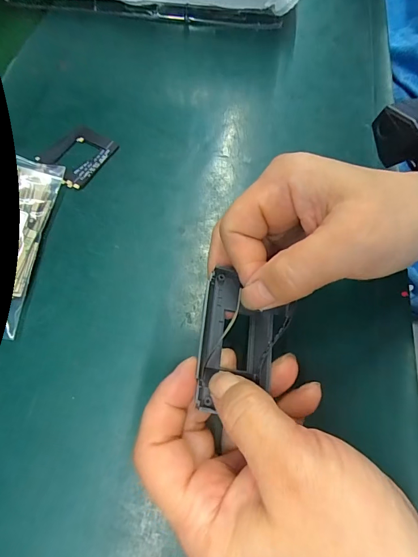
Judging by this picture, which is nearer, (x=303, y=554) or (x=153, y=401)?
(x=303, y=554)

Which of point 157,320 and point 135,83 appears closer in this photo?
point 157,320

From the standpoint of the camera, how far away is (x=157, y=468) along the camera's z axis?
5.49 inches

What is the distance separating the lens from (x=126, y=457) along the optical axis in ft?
0.643

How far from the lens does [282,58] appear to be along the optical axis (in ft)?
1.172

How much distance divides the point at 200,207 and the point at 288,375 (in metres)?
0.150

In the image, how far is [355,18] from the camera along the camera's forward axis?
1.288 feet

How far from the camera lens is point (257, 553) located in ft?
0.386

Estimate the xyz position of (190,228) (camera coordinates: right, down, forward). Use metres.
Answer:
(-0.014, -0.037, 0.263)

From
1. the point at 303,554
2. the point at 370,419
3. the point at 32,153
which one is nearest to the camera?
the point at 303,554

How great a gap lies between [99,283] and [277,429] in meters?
0.158

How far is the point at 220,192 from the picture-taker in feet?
0.916

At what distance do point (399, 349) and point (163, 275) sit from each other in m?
0.167

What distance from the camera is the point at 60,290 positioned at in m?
0.234

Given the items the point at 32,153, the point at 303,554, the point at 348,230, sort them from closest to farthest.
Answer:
the point at 303,554, the point at 348,230, the point at 32,153

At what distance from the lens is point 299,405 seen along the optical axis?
0.174 m

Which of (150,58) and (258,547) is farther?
(150,58)

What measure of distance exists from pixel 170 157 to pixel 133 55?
14.7 cm

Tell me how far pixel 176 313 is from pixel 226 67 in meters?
0.279

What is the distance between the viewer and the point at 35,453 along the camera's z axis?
0.193 m

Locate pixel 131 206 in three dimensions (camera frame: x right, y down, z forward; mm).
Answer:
(-60, -56, 270)

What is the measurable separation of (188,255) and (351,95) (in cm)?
23.6

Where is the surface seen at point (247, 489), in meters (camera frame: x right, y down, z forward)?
(0.015, 0.081, 0.134)
